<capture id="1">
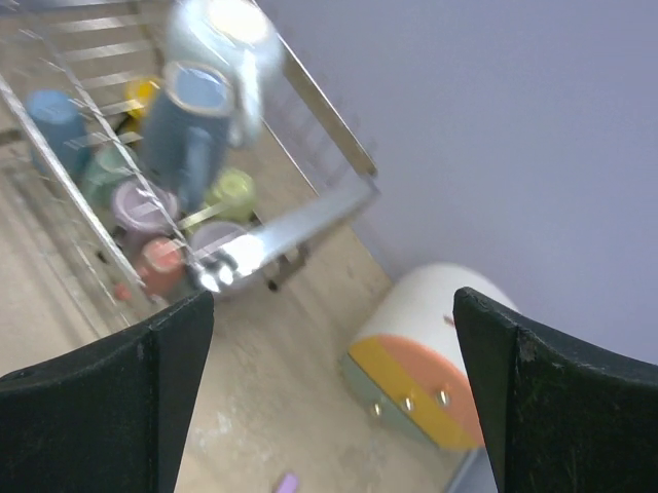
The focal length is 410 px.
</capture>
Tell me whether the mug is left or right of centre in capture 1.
left
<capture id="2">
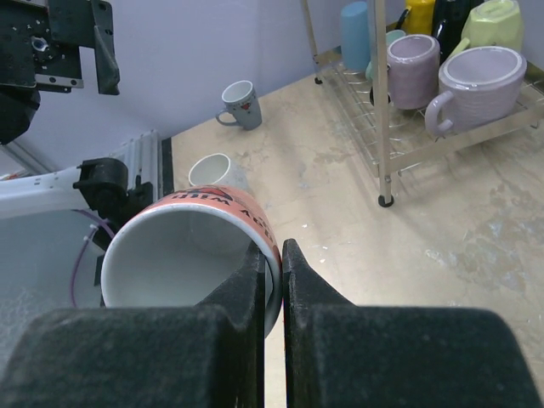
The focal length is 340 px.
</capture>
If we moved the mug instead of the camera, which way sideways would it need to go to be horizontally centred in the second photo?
left
